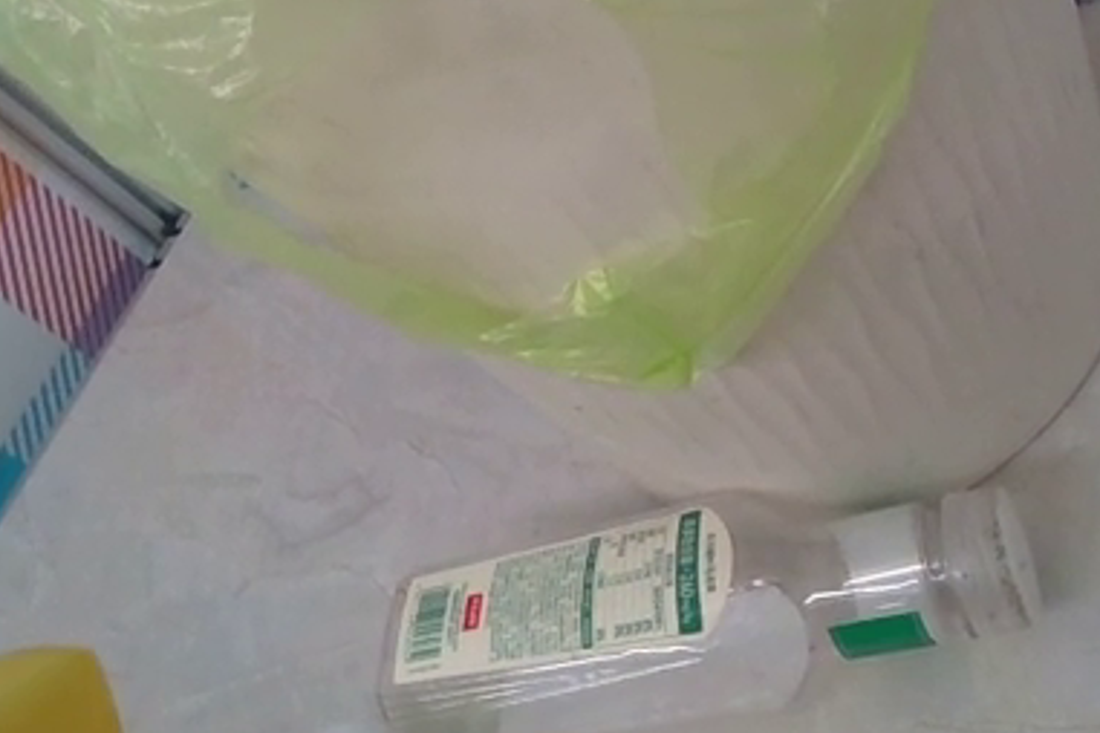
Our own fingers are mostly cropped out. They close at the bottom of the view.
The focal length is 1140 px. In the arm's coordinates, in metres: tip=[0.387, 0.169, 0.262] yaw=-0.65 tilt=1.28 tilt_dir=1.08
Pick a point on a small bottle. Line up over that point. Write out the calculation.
Small bottle: at (656, 621)
Where the gripper would land: below the picture
Gap right in the picture ≈ -0.104 m
Gap up in the picture ≈ 0.120 m
Picture right, in the arm's axes = (cos(yaw), sin(yaw)) = (cos(-0.65), sin(-0.65)) = (0.796, -0.605)
Picture up, in the arm's axes = (-sin(yaw), cos(yaw)) = (0.605, 0.796)
Move = gap right × picture right + gap up × picture up = -0.104 × (0.796, -0.605) + 0.120 × (0.605, 0.796) = (-0.010, 0.158) m
New position = tip + move = (0.387, 0.169) + (-0.010, 0.158) = (0.377, 0.327) m
Distance to move = √((-0.010)² + 0.158²) = 0.158 m
Lined up before moving (within 0.02 m)? 0.158 ≥ 0.02, so no
